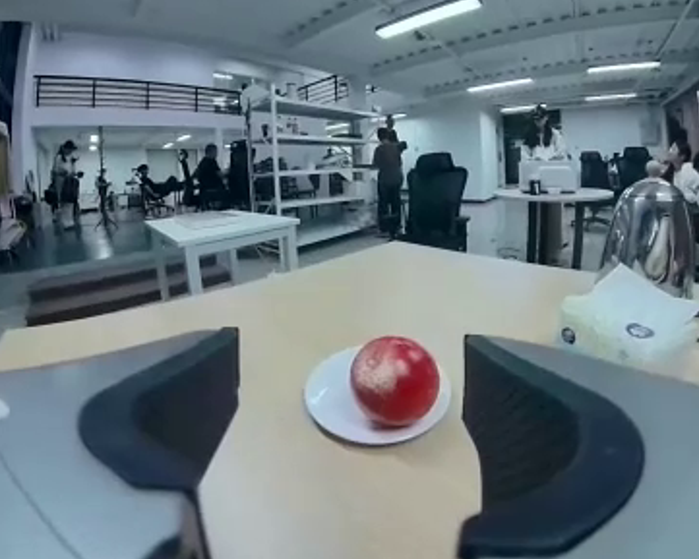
the plate at <337, 412> → the apple at <394, 378> length (centimeters) = 8
estimated depth of the surface at <366, 213> (centimeters) = 415
3D dist the surface at <533, 204> to the surface at <583, 6> (centimeters) = 272
farther object (the plate at <337, 412> | the apple at <394, 378>) = plate
the surface at <481, 93> z distance from camera (centimeters) = 394
depth separation the surface at <165, 281> to the surface at <283, 165> (centimeters) = 149
the surface at <95, 291> depth from viewpoint (centimeters) = 209
